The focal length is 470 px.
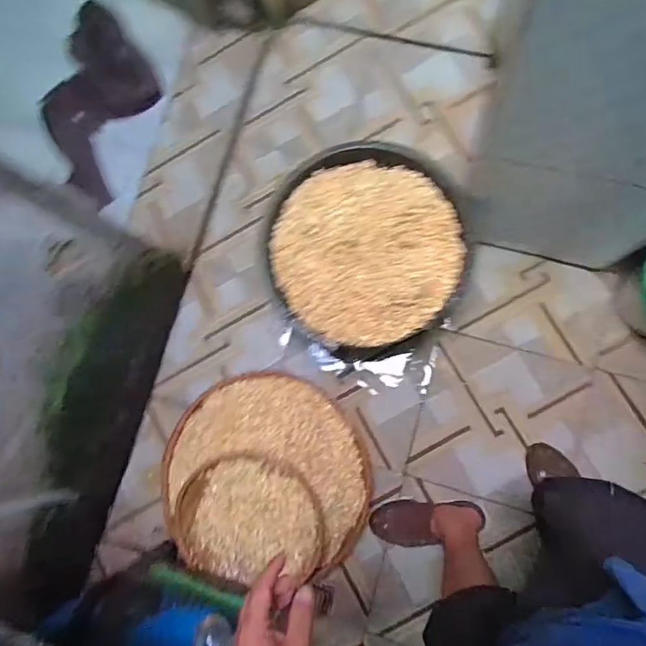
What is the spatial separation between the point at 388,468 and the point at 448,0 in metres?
1.461

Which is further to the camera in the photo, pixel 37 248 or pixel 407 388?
pixel 407 388

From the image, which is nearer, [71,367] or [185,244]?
[71,367]

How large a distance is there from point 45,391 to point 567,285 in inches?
48.97

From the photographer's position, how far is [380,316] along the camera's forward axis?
1121 mm

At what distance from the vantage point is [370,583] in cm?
119.9

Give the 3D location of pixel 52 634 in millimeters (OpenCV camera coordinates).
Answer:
(-479, 552, 841)

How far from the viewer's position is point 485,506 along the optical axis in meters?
1.194

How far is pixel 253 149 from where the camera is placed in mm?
1421

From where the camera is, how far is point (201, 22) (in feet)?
4.574

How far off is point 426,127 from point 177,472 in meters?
1.159

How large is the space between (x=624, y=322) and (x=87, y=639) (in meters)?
1.396

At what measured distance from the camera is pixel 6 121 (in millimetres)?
1358

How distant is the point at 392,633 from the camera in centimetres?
120.0

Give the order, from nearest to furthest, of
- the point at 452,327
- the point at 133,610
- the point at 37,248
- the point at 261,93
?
the point at 37,248 → the point at 133,610 → the point at 452,327 → the point at 261,93

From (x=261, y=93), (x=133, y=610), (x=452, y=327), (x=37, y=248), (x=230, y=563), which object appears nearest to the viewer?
(x=37, y=248)

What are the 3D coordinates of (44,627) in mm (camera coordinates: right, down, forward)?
(-488, 534, 832)

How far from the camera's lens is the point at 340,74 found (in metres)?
1.443

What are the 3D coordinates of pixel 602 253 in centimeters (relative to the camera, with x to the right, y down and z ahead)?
(64.3, -16.1, 109.5)

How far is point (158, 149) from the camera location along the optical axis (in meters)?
1.395

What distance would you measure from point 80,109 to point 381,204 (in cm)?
104.2

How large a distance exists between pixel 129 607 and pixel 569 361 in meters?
1.184
